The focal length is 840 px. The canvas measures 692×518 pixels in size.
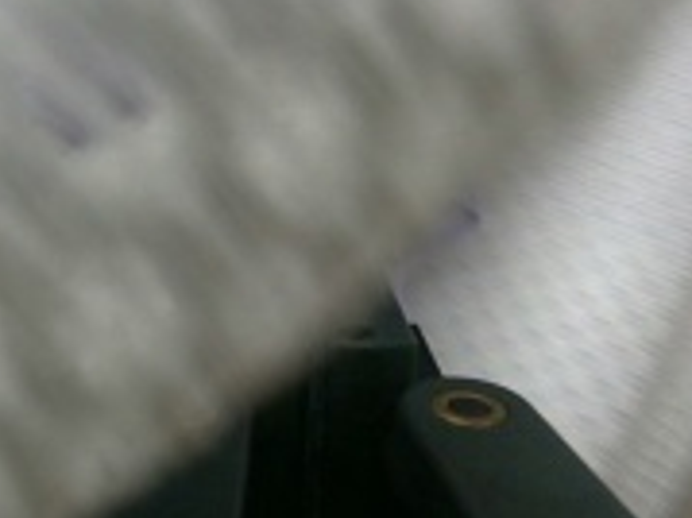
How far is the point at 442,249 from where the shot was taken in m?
0.113

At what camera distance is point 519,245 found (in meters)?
0.116

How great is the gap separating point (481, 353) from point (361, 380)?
3.1 centimetres

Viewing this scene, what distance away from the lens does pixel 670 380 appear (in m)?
0.115

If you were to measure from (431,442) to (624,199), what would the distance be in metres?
0.071

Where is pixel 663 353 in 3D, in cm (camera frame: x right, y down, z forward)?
(4.1, 1.3, 11.7)

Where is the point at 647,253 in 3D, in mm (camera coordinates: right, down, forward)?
(41, -1, 124)

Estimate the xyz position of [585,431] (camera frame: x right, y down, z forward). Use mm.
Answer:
(31, 23, 113)

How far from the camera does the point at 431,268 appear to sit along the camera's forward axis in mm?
112

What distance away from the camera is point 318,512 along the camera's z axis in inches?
3.30

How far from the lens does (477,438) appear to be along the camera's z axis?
0.235ft

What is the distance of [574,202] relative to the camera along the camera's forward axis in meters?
0.124

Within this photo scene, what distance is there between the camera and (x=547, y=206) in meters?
0.119

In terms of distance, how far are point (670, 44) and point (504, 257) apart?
0.043 metres

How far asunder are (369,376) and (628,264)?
0.182 feet

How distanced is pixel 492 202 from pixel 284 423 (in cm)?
4.8

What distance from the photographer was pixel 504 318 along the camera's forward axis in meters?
0.112
